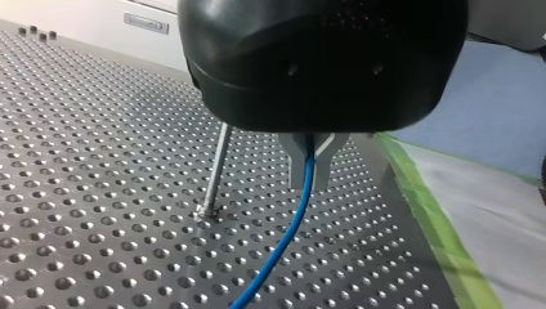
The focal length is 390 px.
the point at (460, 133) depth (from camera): 856 mm
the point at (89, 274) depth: 217 mm
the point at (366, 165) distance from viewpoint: 501 mm
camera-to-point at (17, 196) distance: 257 mm
